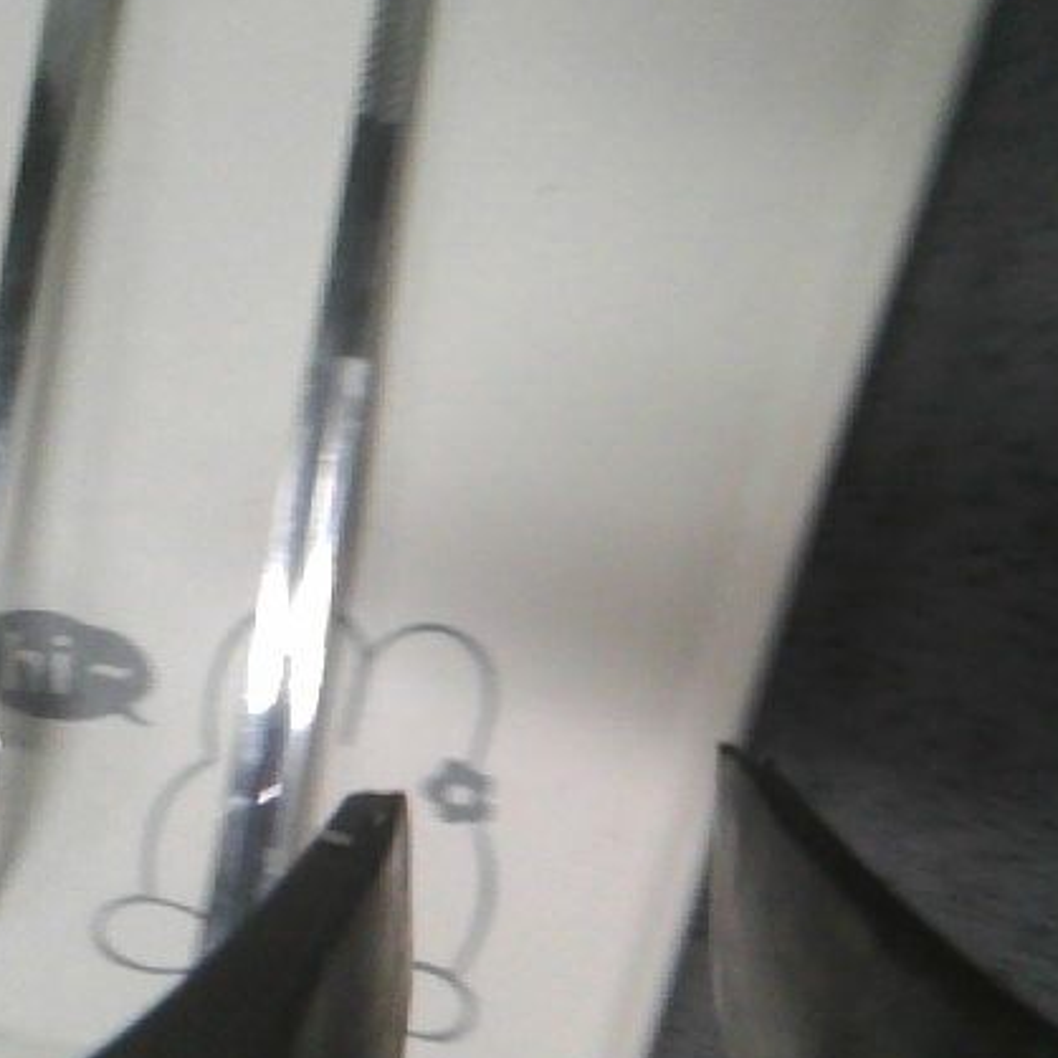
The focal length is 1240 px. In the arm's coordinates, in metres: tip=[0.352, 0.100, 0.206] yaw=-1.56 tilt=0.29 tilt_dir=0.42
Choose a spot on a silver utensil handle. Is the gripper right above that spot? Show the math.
Silver utensil handle: pixel (289, 649)
Going straight down, the gripper lands at: (634, 678)
Gap right in the image ≈ -0.058 m
Gap up in the image ≈ 0.006 m
Image right, in the arm's axes = (cos(yaw), sin(yaw)) = (cos(-1.56), sin(-1.56)) = (0.011, -1.000)
Image up, in the arm's axes = (-sin(yaw), cos(yaw)) = (1.000, 0.011)
Move = gap right × image right + gap up × image up = -0.058 × (0.011, -1.000) + 0.006 × (1.000, 0.011) = (0.005, 0.058) m
New position = tip + move = (0.352, 0.100) + (0.005, 0.058) = (0.357, 0.158) m
Distance to move = √(0.005² + 0.058²) = 0.058 m
Lined up (within 0.02 m)? 0.058 ≥ 0.02, so no
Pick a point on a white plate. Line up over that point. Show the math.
White plate: pixel (672, 150)
Going straight down, the gripper lands at: (634, 678)
Gap right in the image ≈ 0.008 m
Gap up in the image ≈ 0.084 m
Image right, in the arm's axes = (cos(yaw), sin(yaw)) = (cos(-1.56), sin(-1.56)) = (0.011, -1.000)
Image up, in the arm's axes = (-sin(yaw), cos(yaw)) = (1.000, 0.011)
Move = gap right × image right + gap up × image up = 0.008 × (0.011, -1.000) + 0.084 × (1.000, 0.011) = (0.084, -0.007) m
New position = tip + move = (0.352, 0.100) + (0.084, -0.007) = (0.436, 0.093) m
Distance to move = √(0.084² + (-0.007)²) = 0.084 m
Lined up before the move (within 0.02 m)? 0.084 ≥ 0.02, so no
